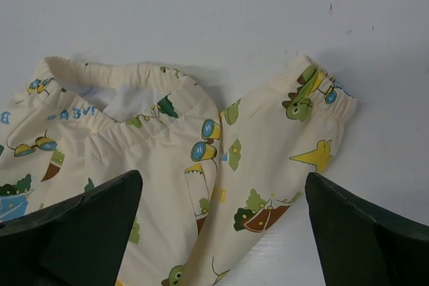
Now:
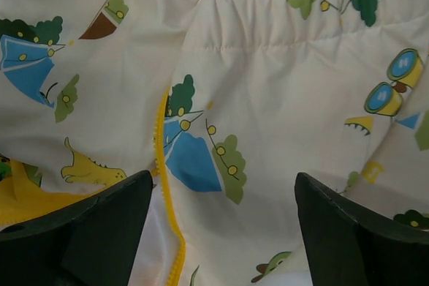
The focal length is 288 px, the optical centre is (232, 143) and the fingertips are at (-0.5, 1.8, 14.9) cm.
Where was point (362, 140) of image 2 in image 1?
[200, 178]
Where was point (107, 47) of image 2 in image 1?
[56, 181]
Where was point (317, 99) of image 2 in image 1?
[164, 165]
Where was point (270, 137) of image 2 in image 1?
[149, 196]
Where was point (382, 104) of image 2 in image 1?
[202, 154]
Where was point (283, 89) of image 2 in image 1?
[148, 167]
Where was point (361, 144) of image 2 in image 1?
[200, 181]
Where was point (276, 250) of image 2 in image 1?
[171, 266]
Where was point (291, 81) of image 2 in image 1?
[151, 161]
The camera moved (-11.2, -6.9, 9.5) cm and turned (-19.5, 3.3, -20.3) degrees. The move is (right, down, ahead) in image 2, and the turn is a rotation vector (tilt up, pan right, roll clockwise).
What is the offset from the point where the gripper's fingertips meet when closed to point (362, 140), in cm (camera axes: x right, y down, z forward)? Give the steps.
In image 1: (200, 178)
Lens distortion: small
Without the rotation = (200, 178) rotated by (19.5, -3.3, 20.3) degrees = (189, 64)
Parallax in x = 189 - 362 = -173 px
Pixels from centre = 189 - 232 = -43 px
Depth = (focal length * move right - pixels from centre * move ahead) / parallax = (288 * (-11.2) - (-43) * 9.5) / (-173) = (-3225.6 - (-408.5)) / (-173) = -2817.1 / (-173) = 16.3 cm
Right of the camera = (x - centre x) * depth / focal length = (362 - 232) * 16.3 / 288 = 7.4 cm
Down from the camera = (y - centre y) * depth / focal length = (140 - 143) * 16.3 / 288 = -0.2 cm
Offset = (right, down, depth) - fingertips = (7.4, -0.2, 16.3) - (-0.5, 1.8, 14.9) = (7.9, -2.0, 1.4) cm
Between the fingers? no
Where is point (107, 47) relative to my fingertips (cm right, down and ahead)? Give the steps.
In image 1: (56, 181)
Lens distortion: small
Without the rotation = (56, 181) rotated by (19.5, -3.3, 20.3) degrees = (38, 10)
Parallax in x = 38 - 107 = -69 px
Pixels from centre = 38 - 232 = -194 px
Depth = (focal length * move right - pixels from centre * move ahead) / parallax = (288 * (-11.2) - (-194) * 9.5) / (-69) = (-3225.6 - (-1843)) / (-69) = -1382.6 / (-69) = 20.0 cm
Right of the camera ≈ -8.9 cm
Down from the camera ≈ -6.7 cm
Offset = (right, down, depth) - fingertips = (-8.9, -6.7, 20.0) - (-0.5, 1.8, 14.9) = (-8.4, -8.5, 5.1) cm
Between the fingers? no
